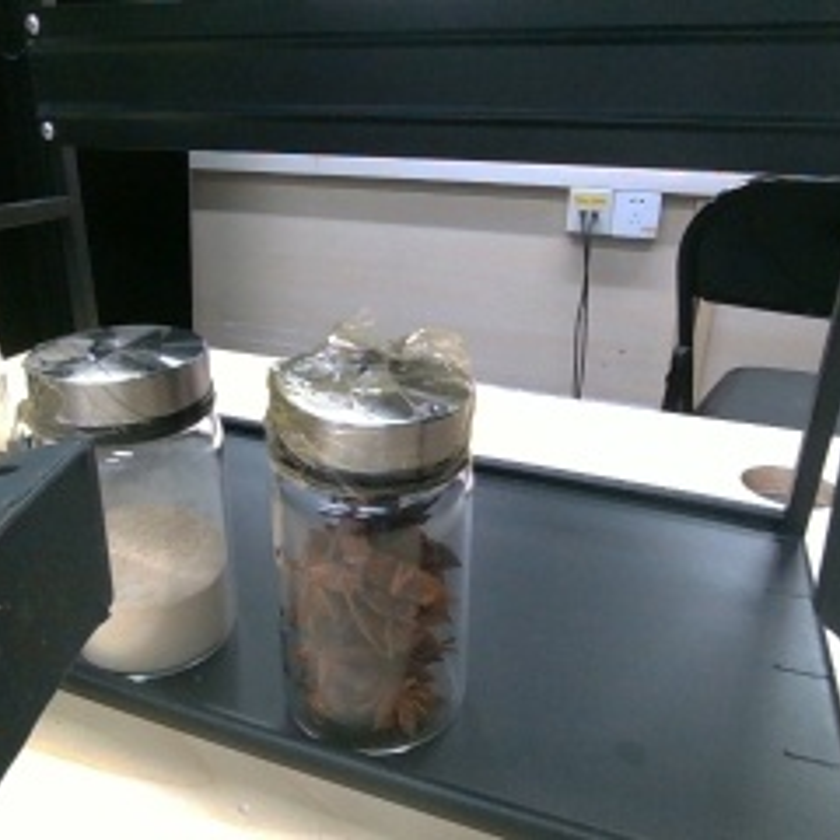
Work out how long the star-anise jar is. [cm] Tell me briefly.
The object referred to as the star-anise jar is roughly 14.1 cm long.

For a two-finger grasp, how wide is the star-anise jar? [cm] Tell me briefly.
Side to side, the width of the star-anise jar is about 6.3 cm.

